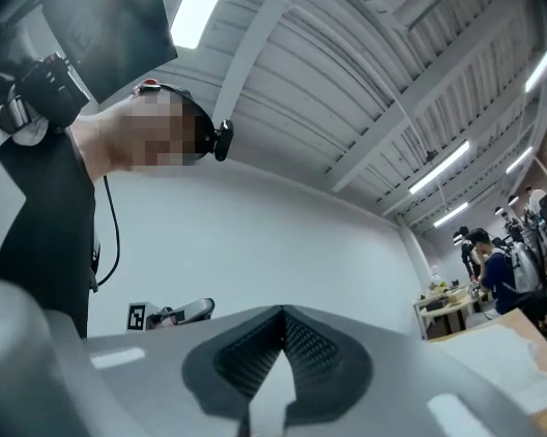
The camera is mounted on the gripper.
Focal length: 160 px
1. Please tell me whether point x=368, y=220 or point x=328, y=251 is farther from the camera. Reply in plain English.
Looks like point x=368, y=220.
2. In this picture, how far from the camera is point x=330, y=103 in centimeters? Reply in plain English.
Point x=330, y=103 sits about 141cm away.
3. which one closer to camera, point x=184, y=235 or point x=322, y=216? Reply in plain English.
The closer one is point x=184, y=235.
